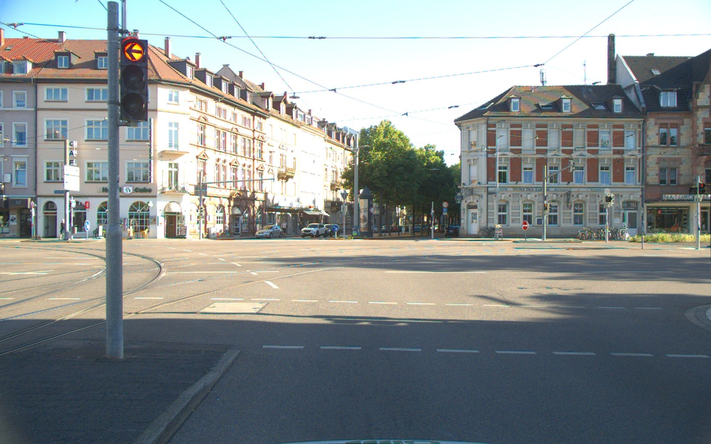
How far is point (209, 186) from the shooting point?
6262cm

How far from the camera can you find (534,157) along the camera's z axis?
57.8 meters

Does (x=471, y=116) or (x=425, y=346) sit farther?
(x=471, y=116)

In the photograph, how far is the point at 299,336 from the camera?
7.66 m

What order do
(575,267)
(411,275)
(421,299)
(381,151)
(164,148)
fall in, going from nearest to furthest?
(421,299), (411,275), (575,267), (164,148), (381,151)

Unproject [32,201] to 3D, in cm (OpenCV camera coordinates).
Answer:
(-3090, -147, 5619)

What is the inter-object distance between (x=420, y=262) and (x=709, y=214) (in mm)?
56003

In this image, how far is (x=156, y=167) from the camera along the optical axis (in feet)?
187

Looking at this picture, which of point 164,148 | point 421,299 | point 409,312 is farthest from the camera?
point 164,148

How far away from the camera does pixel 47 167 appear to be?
188ft

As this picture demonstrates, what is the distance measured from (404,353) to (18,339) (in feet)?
15.1

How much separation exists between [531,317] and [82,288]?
901 cm

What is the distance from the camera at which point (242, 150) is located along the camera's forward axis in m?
70.7

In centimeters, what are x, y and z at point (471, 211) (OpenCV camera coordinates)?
(1099, -65, 5940)

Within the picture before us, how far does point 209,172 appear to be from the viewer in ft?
206

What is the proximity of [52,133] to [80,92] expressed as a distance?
4.55 meters

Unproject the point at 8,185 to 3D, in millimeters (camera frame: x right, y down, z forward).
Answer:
(-33565, -2962, 56912)

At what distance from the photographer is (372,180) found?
222ft

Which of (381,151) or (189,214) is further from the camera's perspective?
(381,151)

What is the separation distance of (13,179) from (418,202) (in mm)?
46629

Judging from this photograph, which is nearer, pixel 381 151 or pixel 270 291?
pixel 270 291

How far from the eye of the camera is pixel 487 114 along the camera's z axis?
57.5m

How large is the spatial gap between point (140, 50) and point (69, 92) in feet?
190
